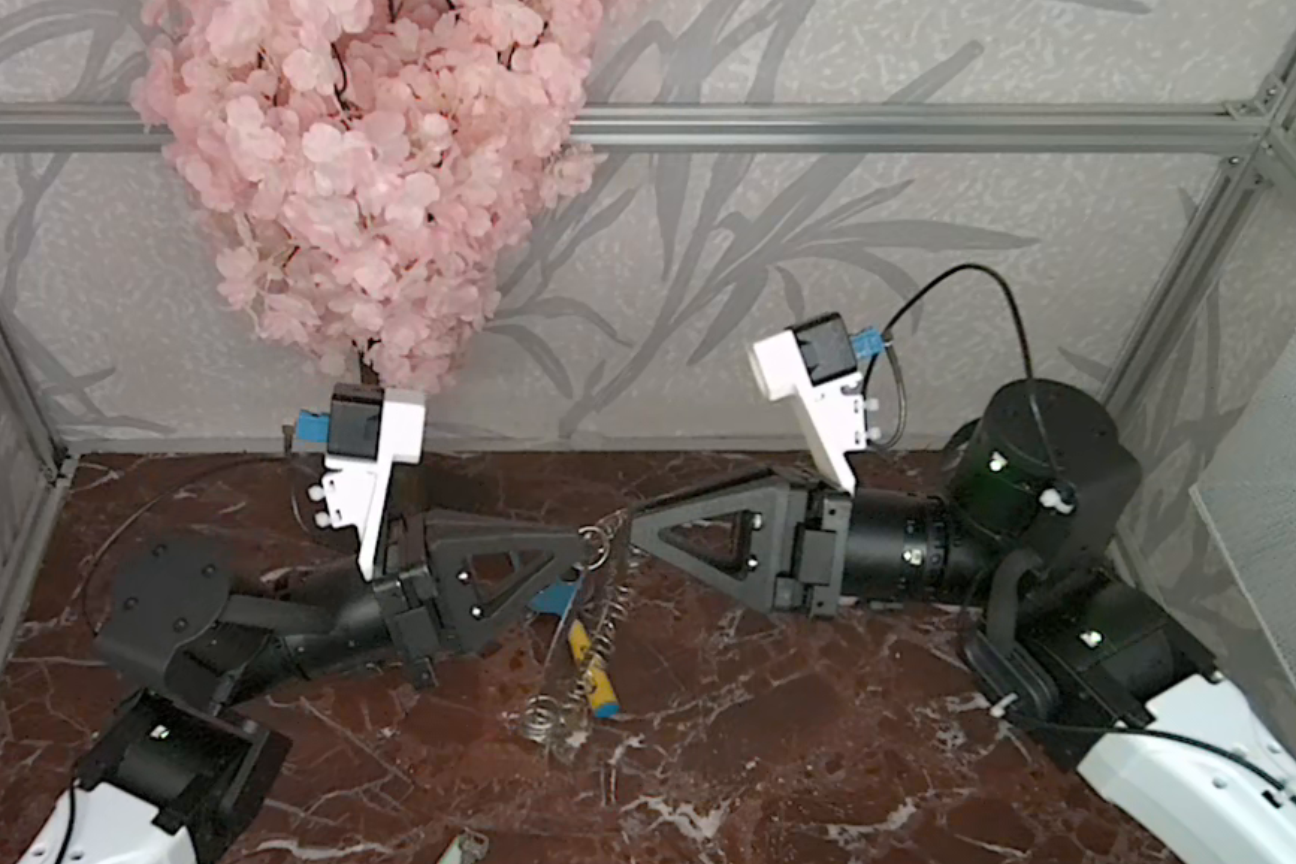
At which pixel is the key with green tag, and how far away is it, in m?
(464, 851), 0.929 m
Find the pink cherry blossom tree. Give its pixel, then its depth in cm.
(366, 97), 76.3 cm
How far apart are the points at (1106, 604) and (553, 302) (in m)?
0.713
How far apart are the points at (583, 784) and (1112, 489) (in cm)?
58.8
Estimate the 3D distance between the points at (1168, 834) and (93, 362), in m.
1.068
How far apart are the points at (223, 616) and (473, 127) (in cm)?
44.3
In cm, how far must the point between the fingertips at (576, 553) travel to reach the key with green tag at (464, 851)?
44.4
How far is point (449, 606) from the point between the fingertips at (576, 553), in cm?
7.2
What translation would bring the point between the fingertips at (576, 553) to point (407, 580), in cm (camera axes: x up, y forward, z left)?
-1.2, -5.1, 8.3
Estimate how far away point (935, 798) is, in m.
0.965
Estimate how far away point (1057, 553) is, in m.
0.497
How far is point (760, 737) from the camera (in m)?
1.002
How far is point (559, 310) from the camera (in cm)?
113.9
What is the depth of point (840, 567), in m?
0.526
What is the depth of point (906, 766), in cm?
98.5
